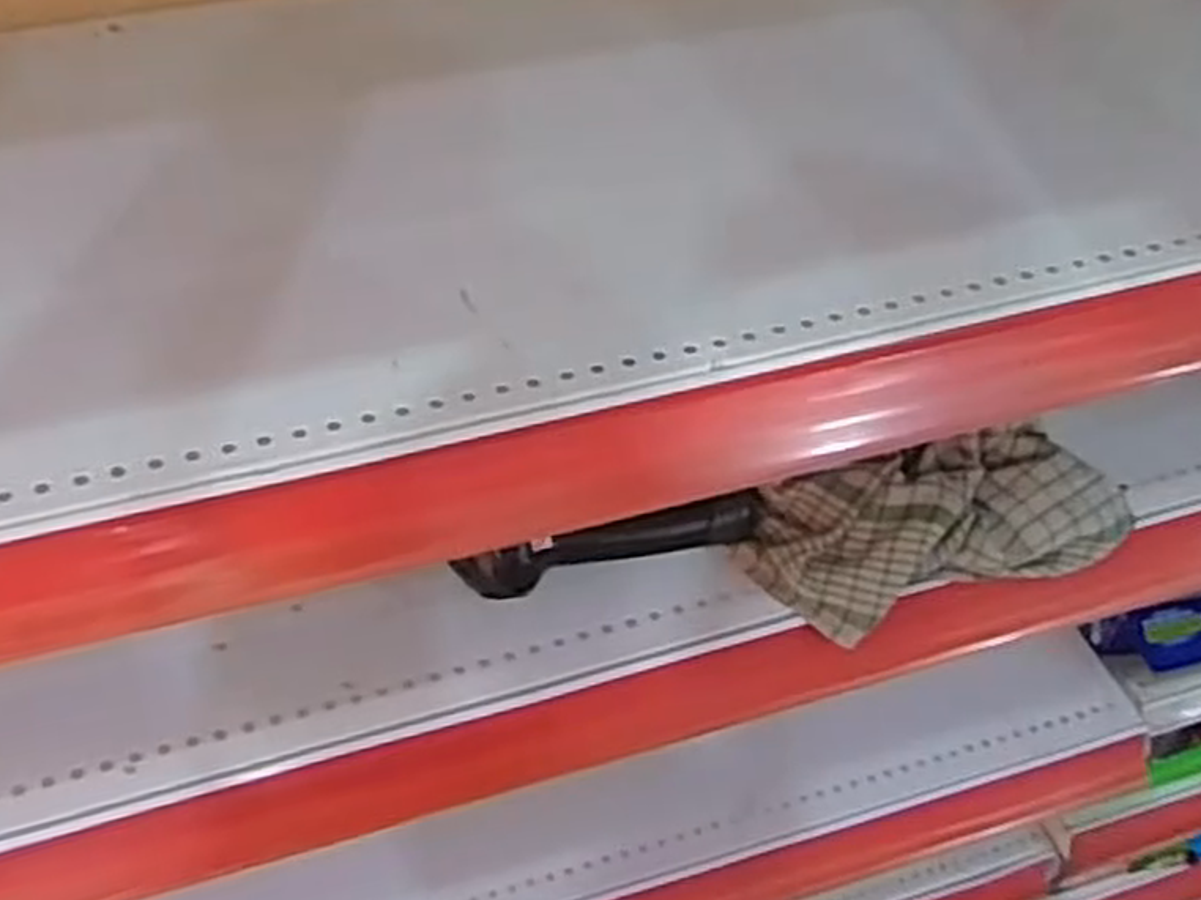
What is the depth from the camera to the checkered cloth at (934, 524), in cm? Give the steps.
Opposite edges: (754, 584), (1100, 471)
Actual size across the view: about 18.4 cm
Size in the image = sqrt((1100 - 754)^2 + (584 - 471)^2) = 364 px
Focal length: about 1260 px
Depth = focal length * actual size / size in the image = 1260 * 18.4 / 364 = 63.7 cm
